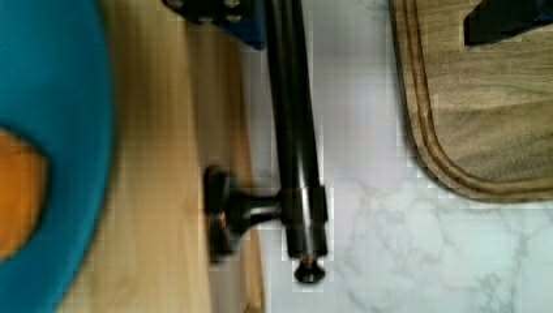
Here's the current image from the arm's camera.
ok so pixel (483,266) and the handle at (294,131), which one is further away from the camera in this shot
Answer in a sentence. Of pixel (483,266) and the handle at (294,131), the more distant from the viewpoint is pixel (483,266).
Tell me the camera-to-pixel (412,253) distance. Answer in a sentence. Along the camera's viewing axis, pixel (412,253) is 28.6 centimeters out.
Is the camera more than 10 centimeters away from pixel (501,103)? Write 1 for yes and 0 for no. 1
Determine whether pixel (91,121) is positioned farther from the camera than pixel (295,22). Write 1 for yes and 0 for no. 0
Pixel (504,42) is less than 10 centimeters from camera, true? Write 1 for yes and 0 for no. 0
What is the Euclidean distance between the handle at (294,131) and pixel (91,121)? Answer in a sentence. As the crow flies, the handle at (294,131) to pixel (91,121) is 9.5 centimeters.
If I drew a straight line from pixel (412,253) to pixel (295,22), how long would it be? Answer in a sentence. Pixel (295,22) lies at a distance from pixel (412,253) of about 18.0 centimeters.
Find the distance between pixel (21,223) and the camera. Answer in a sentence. Along the camera's viewing axis, pixel (21,223) is 15.1 centimeters out.
